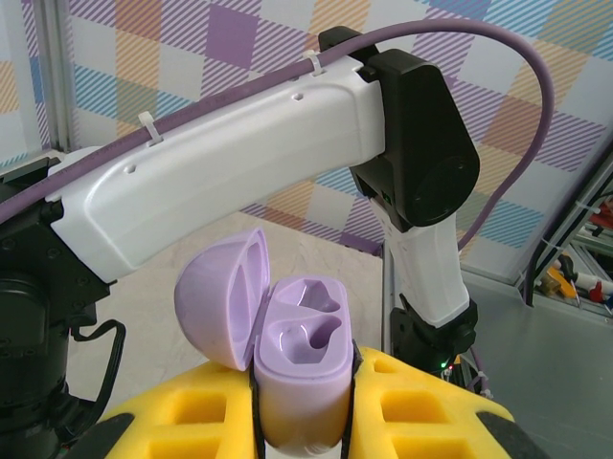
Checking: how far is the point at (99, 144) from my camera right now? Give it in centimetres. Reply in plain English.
From the lens, the point at (99, 144) is about 82.7 centimetres away.

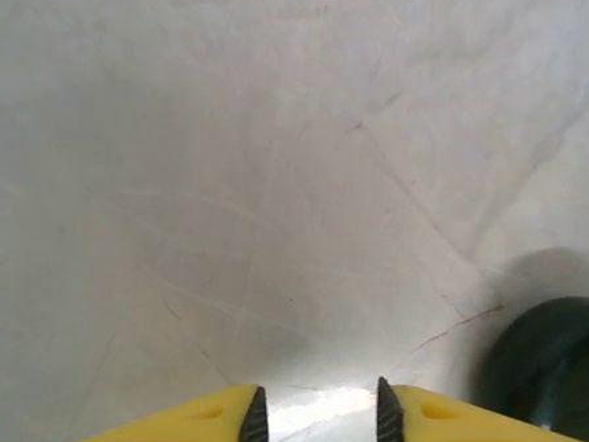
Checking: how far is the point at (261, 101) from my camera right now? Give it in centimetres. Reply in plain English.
From the lens, the point at (261, 101) is about 10.0 centimetres away.

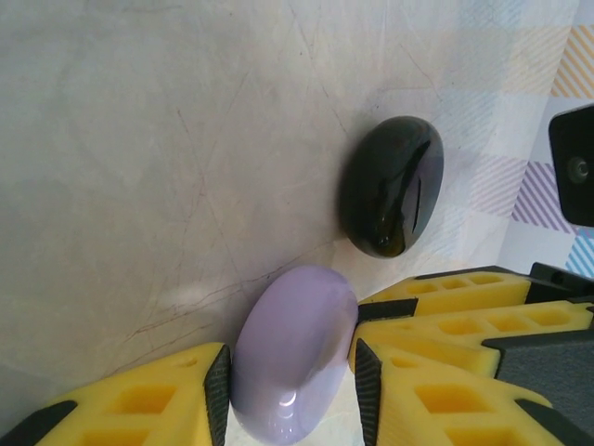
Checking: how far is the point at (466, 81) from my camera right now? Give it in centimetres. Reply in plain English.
From the lens, the point at (466, 81) is about 18.8 centimetres away.

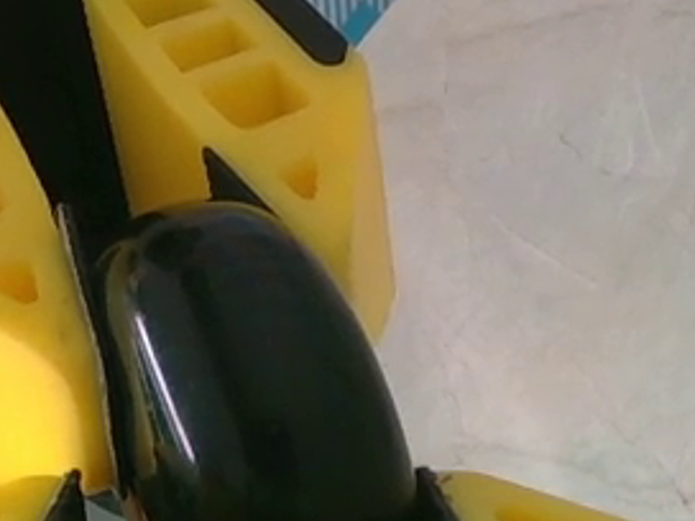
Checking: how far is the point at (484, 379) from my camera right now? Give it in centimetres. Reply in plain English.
From the lens, the point at (484, 379) is about 51.7 centimetres away.

